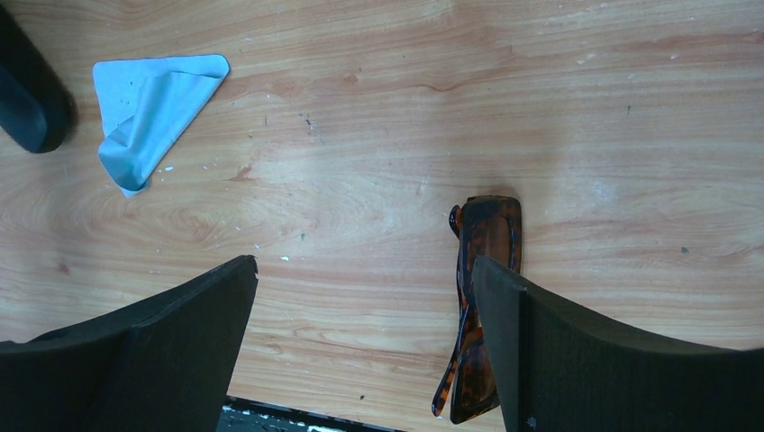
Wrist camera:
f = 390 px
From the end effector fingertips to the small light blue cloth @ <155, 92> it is 0.242 m.
